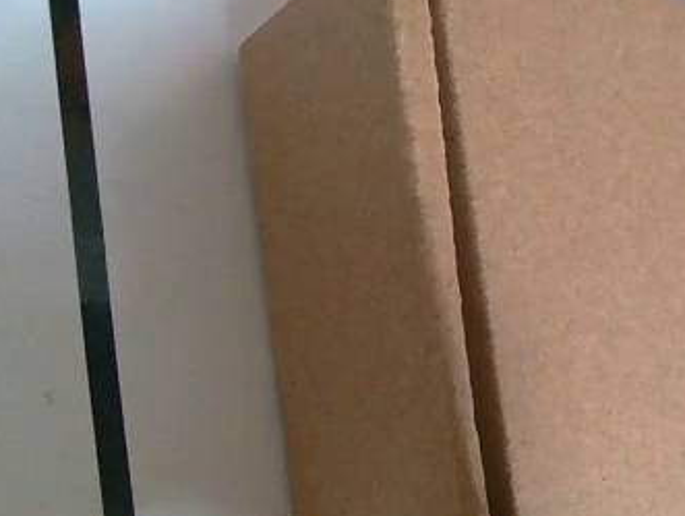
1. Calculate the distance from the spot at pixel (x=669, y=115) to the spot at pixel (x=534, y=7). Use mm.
32 mm
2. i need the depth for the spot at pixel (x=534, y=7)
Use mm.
114 mm
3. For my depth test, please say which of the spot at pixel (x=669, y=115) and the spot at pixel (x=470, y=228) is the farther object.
the spot at pixel (x=669, y=115)
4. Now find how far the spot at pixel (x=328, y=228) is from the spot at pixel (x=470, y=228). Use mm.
22 mm
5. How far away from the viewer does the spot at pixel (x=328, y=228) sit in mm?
112 mm
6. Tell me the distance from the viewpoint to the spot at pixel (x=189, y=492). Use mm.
114 mm
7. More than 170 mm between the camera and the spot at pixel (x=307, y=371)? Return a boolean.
false
